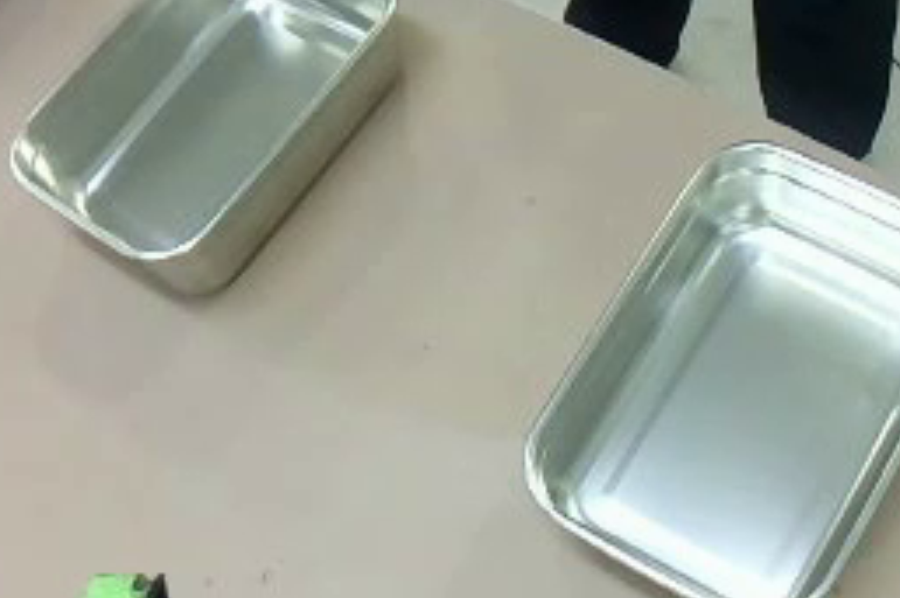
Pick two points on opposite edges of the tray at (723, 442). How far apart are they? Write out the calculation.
True size ≈ 13.1 cm
Edges: (616, 300), (898, 456)
Size in the image = √((898 − 616)² + (456 − 300)²) = 322 px
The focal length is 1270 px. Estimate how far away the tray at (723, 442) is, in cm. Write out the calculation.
Distance from the camera = focal length × true size / size in the image = 1270 × 13.1 / 322 = 51.7 cm
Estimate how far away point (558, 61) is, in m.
0.61
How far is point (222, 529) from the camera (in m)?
0.54
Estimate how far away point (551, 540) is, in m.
0.52
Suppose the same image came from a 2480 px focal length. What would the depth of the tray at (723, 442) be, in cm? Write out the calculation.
Distance from the camera = focal length × true size / size in the image = 2480 × 13.1 / 322 = 100.9 cm
